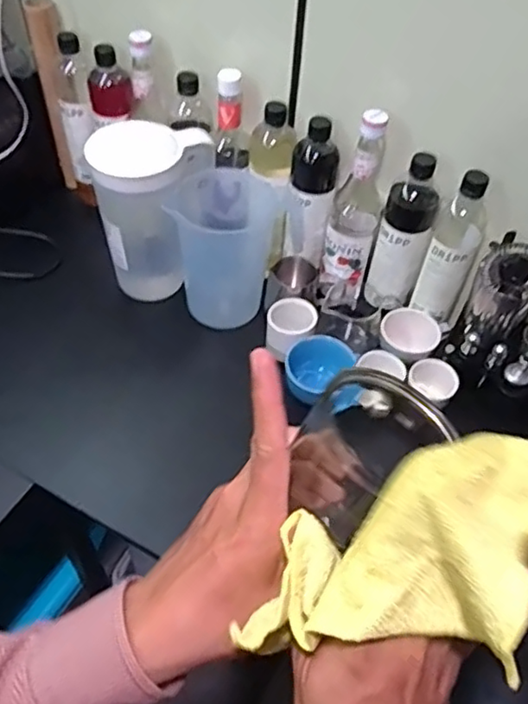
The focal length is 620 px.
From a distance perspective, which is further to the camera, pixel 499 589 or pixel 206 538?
pixel 206 538

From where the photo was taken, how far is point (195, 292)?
3.181 ft

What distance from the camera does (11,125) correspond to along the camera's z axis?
1.019 m

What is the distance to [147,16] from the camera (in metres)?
0.913

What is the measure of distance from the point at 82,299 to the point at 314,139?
43.1 centimetres

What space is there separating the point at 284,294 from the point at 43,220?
459 mm

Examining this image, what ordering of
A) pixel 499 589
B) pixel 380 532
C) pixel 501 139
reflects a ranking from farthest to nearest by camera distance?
1. pixel 501 139
2. pixel 380 532
3. pixel 499 589

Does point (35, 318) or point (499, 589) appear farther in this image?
point (35, 318)

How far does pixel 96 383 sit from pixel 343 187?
1.405 feet

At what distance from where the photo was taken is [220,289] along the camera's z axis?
38.13 inches

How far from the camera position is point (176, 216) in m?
0.838

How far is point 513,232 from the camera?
2.544 feet

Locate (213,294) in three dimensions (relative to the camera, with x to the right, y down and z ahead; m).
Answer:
(-0.080, -0.091, 0.970)

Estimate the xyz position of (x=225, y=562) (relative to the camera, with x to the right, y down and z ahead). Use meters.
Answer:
(-0.020, 0.110, 0.320)

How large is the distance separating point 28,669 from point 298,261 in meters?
0.680

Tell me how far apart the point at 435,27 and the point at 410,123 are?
0.358 feet

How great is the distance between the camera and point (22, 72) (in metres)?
0.971

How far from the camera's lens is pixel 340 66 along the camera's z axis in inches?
30.11

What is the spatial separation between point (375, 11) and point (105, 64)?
404 mm

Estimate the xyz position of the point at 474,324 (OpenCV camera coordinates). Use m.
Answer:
(0.287, -0.038, 0.835)

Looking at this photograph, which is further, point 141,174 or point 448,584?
point 141,174

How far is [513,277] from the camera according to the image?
0.757 m

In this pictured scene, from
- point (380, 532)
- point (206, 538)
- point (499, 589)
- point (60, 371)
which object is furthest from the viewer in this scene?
point (60, 371)
